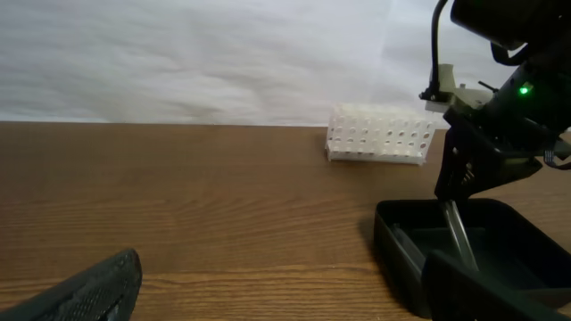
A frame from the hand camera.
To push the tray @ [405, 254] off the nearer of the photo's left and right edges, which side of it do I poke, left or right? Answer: left
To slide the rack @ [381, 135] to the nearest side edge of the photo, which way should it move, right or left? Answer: right
